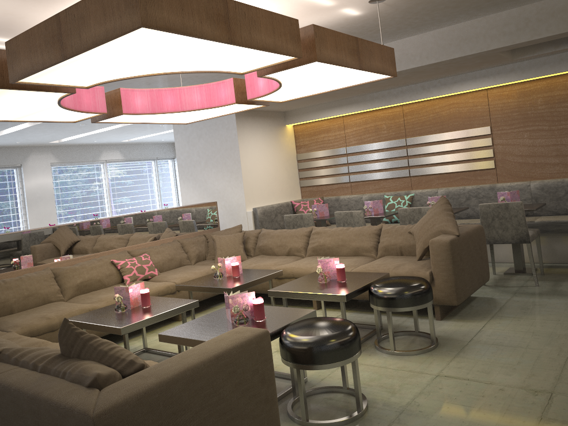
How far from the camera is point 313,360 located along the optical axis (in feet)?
8.23

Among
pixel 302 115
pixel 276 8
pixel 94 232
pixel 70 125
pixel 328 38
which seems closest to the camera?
pixel 328 38

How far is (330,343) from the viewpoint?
8.24 feet

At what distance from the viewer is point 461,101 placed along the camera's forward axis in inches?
242

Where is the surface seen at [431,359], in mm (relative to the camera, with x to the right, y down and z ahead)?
(909, 898, 3216)

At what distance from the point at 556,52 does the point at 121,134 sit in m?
8.44

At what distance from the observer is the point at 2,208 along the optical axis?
10635 millimetres

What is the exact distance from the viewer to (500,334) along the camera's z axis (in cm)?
350

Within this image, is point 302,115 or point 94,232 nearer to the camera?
point 94,232

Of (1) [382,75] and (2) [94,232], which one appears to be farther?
(2) [94,232]

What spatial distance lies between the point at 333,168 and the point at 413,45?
8.40 feet

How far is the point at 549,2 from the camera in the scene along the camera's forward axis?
14.2 feet

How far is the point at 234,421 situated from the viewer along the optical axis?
189 cm

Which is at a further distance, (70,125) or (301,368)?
(70,125)

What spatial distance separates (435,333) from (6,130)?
8.01 meters

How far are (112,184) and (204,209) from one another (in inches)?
292

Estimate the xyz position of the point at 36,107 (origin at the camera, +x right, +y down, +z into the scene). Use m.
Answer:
(-1.74, -0.74, 3.51)

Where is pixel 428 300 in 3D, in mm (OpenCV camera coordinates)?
(932, 561, 3348)

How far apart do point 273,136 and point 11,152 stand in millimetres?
6526

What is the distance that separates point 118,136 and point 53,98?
26.3 feet

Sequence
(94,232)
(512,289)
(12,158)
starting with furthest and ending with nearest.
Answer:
1. (12,158)
2. (94,232)
3. (512,289)

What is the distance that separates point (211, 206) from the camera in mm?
6273

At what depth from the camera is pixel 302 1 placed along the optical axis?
3.68m
